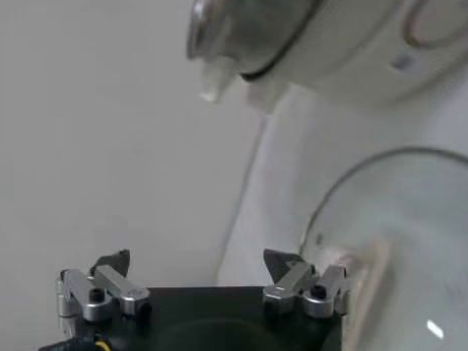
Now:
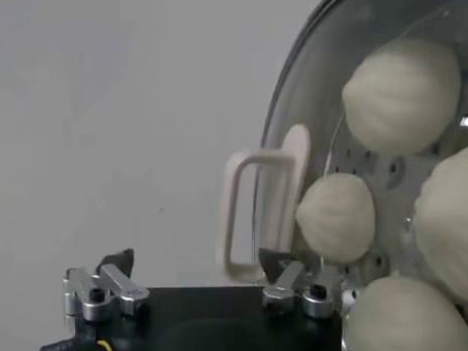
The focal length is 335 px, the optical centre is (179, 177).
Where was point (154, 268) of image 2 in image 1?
[111, 61]
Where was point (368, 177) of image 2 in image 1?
out of view
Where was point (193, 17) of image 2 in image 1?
out of view
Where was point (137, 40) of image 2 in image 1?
out of view
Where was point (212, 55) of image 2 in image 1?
out of view
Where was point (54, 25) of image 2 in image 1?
out of view
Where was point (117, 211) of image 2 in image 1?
[86, 2]
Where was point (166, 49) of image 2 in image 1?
out of view
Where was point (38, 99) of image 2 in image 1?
out of view
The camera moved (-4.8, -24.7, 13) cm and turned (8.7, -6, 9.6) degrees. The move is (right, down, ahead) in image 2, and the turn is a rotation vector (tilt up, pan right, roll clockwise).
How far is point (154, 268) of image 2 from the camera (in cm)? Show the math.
In image 1: (111, 61)
Lens distortion: small
Corrected for the turn = (111, 61) rotated by (-8.7, 6, -9.6) degrees = (135, 126)
Shift in y = 126 - 268 = -142 px
Pixels from centre = 126 - 177 = -51 px
Depth = (focal length · move down - pixels from centre · move ahead) / shift = (335 · (-24.7) - (-51) · 13) / (-142) = (-8274.5 - (-663)) / (-142) = -7611.5 / (-142) = 53.6 cm
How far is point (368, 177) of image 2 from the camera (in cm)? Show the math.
In image 1: out of view, so can't triangulate
Depth ≈ 28.0 cm
